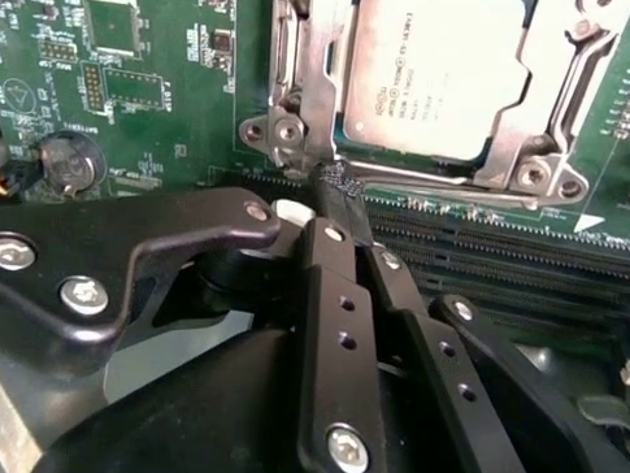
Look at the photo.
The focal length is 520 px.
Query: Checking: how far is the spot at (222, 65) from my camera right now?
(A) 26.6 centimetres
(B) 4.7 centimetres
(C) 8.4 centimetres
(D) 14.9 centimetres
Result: (D) 14.9 centimetres
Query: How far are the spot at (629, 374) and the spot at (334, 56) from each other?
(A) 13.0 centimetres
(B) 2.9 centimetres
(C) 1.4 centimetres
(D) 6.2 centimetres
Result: (A) 13.0 centimetres
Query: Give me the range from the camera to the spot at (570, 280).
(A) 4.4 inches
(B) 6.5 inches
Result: (B) 6.5 inches
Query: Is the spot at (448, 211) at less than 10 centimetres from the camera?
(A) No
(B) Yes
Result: (A) No
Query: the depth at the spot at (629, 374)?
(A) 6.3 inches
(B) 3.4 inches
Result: (A) 6.3 inches
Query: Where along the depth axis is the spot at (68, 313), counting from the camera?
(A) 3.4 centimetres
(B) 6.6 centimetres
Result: (B) 6.6 centimetres
